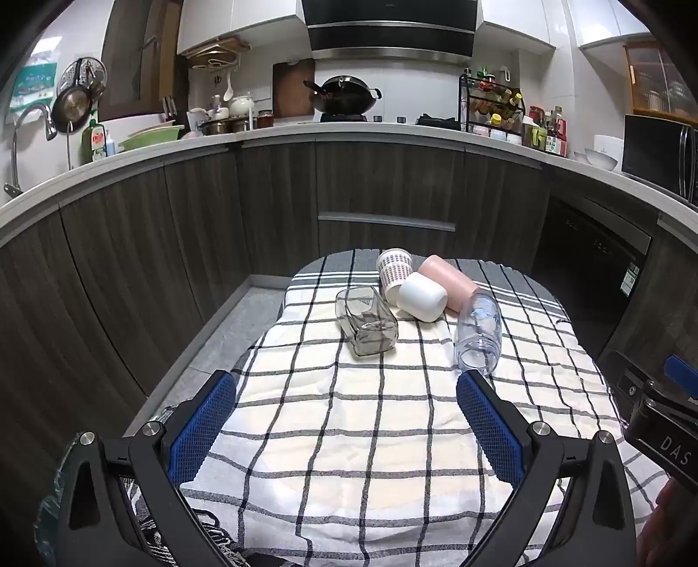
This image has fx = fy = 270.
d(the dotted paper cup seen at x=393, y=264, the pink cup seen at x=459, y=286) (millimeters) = 123
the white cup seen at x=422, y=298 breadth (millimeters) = 80
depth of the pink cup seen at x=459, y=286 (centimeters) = 42.6
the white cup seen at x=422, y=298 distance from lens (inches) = 15.9
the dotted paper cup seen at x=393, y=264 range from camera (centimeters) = 47.5
